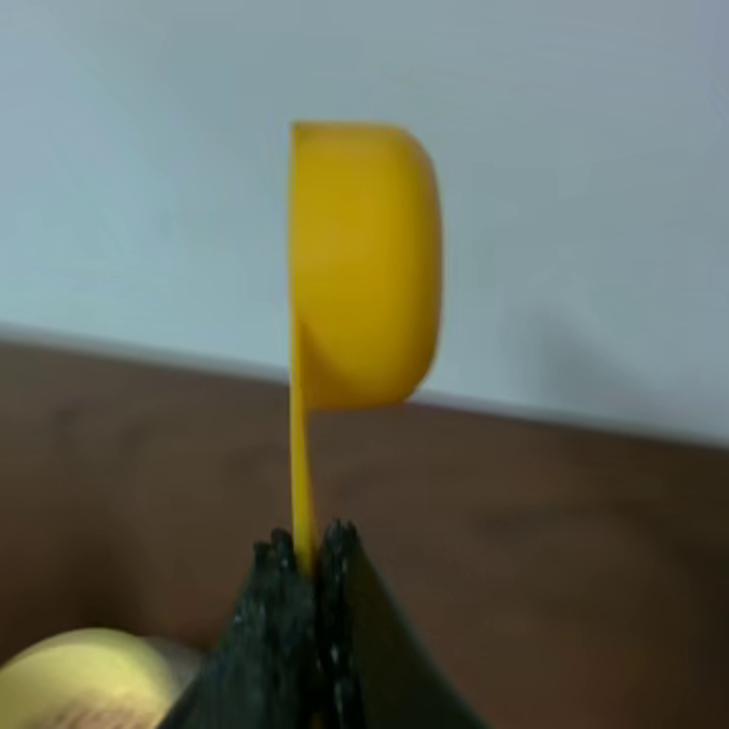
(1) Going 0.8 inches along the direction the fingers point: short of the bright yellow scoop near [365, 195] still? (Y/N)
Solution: Y
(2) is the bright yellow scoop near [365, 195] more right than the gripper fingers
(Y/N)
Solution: Y
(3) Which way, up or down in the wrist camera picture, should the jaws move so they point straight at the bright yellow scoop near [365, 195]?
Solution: up
